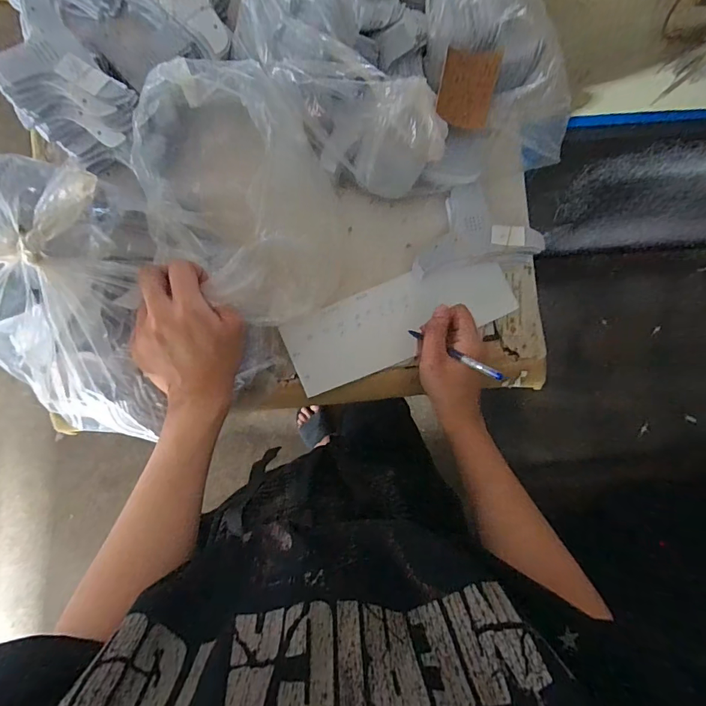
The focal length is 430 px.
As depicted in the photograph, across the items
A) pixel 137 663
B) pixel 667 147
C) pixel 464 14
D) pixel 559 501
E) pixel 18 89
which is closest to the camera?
pixel 137 663

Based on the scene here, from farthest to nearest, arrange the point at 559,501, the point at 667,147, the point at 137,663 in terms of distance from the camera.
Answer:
the point at 559,501 > the point at 667,147 > the point at 137,663

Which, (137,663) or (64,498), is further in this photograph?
(64,498)

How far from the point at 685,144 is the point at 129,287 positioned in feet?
3.479

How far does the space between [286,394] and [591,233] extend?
109.8 centimetres

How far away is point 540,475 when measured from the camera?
1391 millimetres

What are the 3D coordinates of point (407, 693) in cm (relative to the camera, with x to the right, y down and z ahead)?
(3.0, 18.4, 23.3)

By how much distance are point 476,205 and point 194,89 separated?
320 mm

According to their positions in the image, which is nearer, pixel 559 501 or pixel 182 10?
pixel 182 10

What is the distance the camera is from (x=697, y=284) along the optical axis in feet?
4.770

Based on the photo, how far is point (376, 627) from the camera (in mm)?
273

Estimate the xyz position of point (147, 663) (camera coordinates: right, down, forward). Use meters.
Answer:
(-0.122, 0.184, 0.256)

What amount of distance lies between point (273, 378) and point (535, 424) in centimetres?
115.7

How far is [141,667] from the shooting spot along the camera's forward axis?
0.826 feet

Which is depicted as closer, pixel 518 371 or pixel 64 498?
pixel 518 371

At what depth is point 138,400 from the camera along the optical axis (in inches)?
16.33

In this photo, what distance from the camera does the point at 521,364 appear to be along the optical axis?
1.777ft

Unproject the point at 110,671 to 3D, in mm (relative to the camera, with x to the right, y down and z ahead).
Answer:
(-134, 176, 239)

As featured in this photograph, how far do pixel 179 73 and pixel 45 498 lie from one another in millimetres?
1438

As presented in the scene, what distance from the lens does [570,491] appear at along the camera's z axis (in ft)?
4.511

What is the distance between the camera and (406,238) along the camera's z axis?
1.816 ft

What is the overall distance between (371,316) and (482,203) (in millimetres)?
187

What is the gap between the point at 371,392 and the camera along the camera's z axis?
0.544 metres
